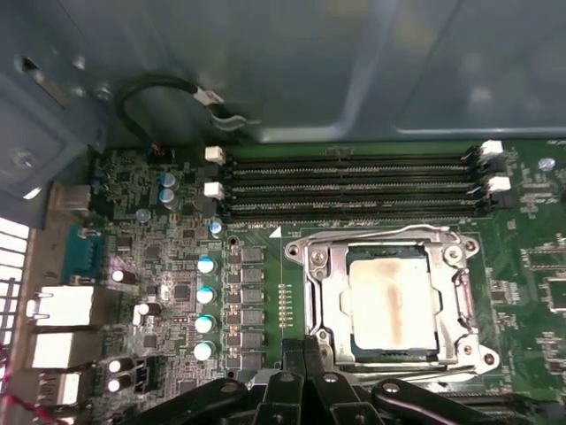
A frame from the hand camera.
Between the spot at pixel (163, 142) and the case wall @ (309, 62), the distance is 9.7cm.
Looking at the case wall @ (309, 62) and the cpu cover @ (393, 301), what sits nearer the lens is the case wall.
The scene depth at the spot at pixel (495, 206) is 17.7cm.
Between the spot at pixel (200, 295) and the spot at pixel (163, 142), the lens is nearest to the spot at pixel (200, 295).
The spot at pixel (28, 36) appears at a camera distance of 11.3cm.
The camera sees the spot at pixel (73, 390) at a depth of 15.4cm.
The camera sees the spot at pixel (513, 231) at a depth of 18.8cm.
The spot at pixel (290, 328) has a depth from the camera of 17.5cm.
